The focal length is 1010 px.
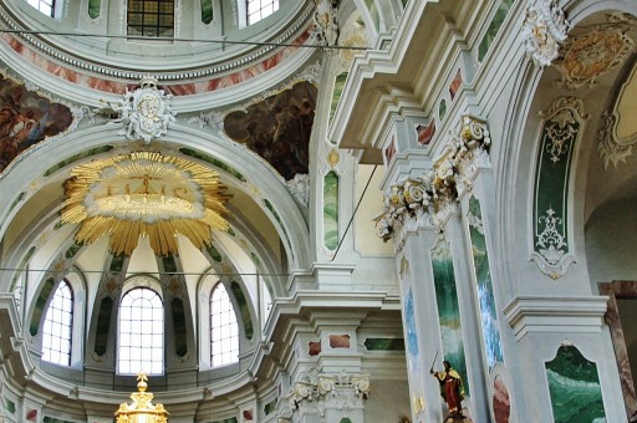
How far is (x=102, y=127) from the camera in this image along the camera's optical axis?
20268mm

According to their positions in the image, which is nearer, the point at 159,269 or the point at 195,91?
the point at 195,91

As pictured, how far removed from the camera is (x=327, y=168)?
20160 millimetres

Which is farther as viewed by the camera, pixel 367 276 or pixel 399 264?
pixel 367 276

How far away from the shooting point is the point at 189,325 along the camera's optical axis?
27.3m

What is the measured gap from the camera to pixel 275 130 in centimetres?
2061

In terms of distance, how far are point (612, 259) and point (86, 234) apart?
15.2 meters

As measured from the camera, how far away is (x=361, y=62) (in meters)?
12.8

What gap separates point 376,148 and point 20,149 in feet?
29.9

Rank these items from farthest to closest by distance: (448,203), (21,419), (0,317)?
(21,419) → (0,317) → (448,203)

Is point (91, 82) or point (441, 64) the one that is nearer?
point (441, 64)

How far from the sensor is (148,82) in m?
20.4

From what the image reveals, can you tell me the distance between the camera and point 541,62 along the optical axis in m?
9.73

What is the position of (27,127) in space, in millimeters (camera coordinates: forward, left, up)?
(19825, 5764, 1667)

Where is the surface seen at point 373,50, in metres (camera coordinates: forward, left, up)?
(12.84, -0.69, 2.02)

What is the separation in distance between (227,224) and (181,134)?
10.5 ft

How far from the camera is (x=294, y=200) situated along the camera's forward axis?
20.7m

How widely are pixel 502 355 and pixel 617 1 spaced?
369 centimetres

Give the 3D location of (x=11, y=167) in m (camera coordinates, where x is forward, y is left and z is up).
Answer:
(19.93, 6.13, 0.88)

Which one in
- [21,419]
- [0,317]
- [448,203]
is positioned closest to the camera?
[448,203]

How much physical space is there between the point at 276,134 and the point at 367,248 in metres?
2.96

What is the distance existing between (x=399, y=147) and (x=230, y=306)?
595 inches

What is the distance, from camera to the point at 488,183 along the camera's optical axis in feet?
35.6
